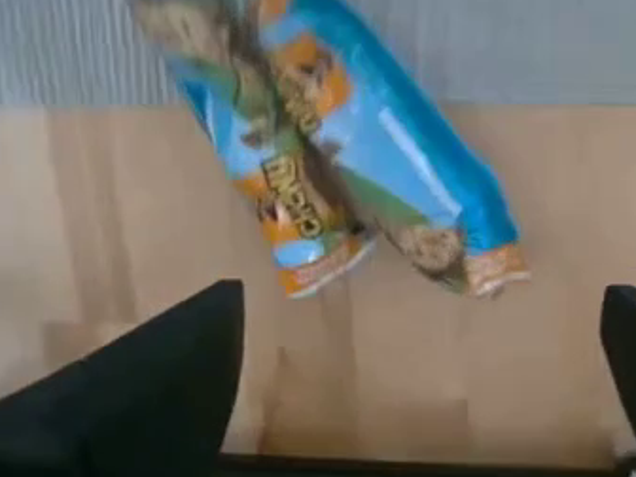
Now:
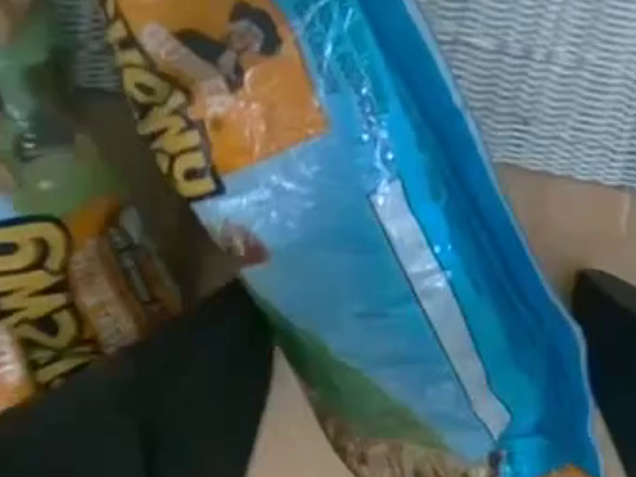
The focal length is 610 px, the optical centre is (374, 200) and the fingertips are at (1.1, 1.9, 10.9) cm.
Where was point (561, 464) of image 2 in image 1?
[503, 242]
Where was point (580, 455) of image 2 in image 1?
[510, 236]
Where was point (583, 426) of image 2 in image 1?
[508, 219]
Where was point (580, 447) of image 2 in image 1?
[509, 231]
